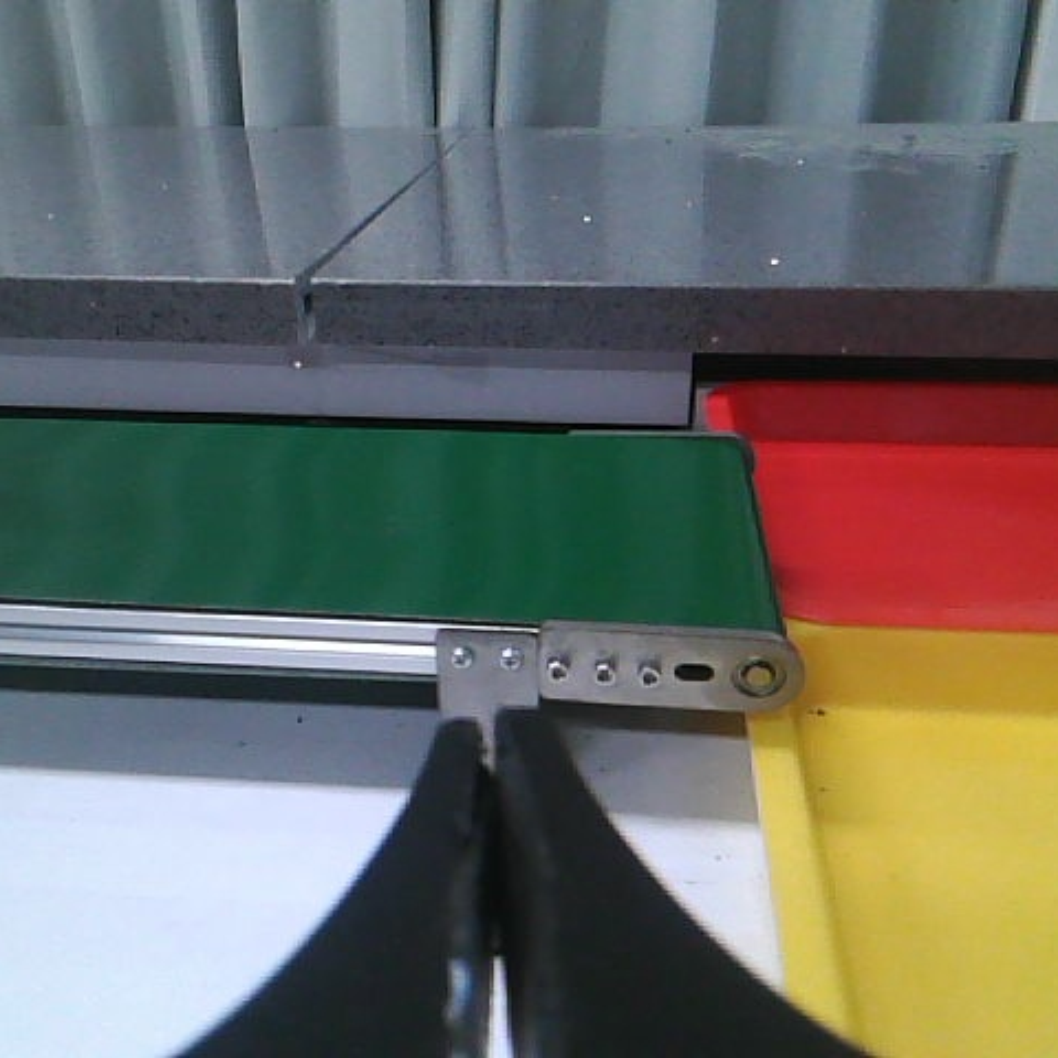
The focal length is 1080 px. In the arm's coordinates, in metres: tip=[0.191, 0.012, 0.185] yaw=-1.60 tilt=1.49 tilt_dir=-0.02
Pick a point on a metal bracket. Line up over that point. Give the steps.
Metal bracket: pixel (622, 664)
Going straight down, the gripper lands: below the picture
Offset right in the picture ~ 0.031 m
Offset up in the picture ~ 0.195 m
Picture right, in the arm's axes = (cos(yaw), sin(yaw)) = (cos(-1.60), sin(-1.60)) = (-0.029, -1.000)
Picture up, in the arm's axes = (-sin(yaw), cos(yaw)) = (1.000, -0.029)
Move = offset right * picture right + offset up * picture up = 0.031 * (-0.029, -1.000) + 0.195 * (1.000, -0.029) = (0.194, -0.037) m
Target = tip + move = (0.191, 0.012) + (0.194, -0.037) = (0.385, -0.025) m
Distance to move = sqrt(0.194**2 + (-0.037)**2) = 0.197 m
Already lined up (within 0.02 m)? 0.197 >= 0.02, so no
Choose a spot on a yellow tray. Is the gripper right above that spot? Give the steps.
Yellow tray: pixel (997, 862)
Going straight down, the gripper lands: below the picture
Offset right in the picture ~ 0.142 m
Offset up in the picture ~ 0.166 m
Picture right, in the arm's axes = (cos(yaw), sin(yaw)) = (cos(-1.60), sin(-1.60)) = (-0.029, -1.000)
Picture up, in the arm's axes = (-sin(yaw), cos(yaw)) = (1.000, -0.029)
Move = offset right * picture right + offset up * picture up = 0.142 * (-0.029, -1.000) + 0.166 * (1.000, -0.029) = (0.162, -0.147) m
Target = tip + move = (0.191, 0.012) + (0.162, -0.147) = (0.353, -0.135) m
Distance to move = sqrt(0.162**2 + (-0.147)**2) = 0.219 m
Lined up (within 0.02 m)? 0.219 >= 0.02, so no
